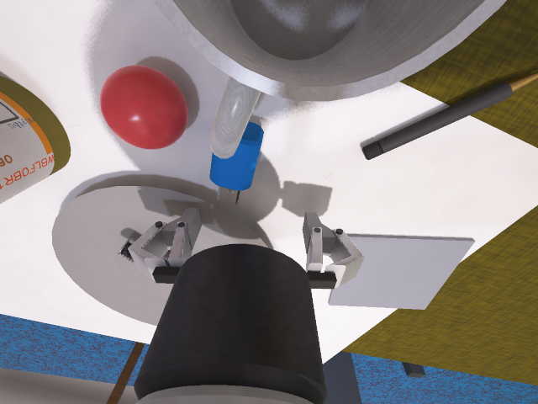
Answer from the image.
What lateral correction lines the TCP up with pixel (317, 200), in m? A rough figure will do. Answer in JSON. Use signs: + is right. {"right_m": 0.05}
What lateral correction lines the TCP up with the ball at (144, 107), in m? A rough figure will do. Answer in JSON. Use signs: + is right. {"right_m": -0.05}
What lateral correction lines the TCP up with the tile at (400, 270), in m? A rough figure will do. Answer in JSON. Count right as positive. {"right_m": 0.14}
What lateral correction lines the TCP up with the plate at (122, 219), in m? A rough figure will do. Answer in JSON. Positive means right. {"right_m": -0.11}
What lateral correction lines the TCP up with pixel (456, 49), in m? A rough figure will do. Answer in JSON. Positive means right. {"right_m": 0.11}
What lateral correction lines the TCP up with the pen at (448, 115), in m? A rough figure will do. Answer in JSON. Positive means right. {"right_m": 0.12}
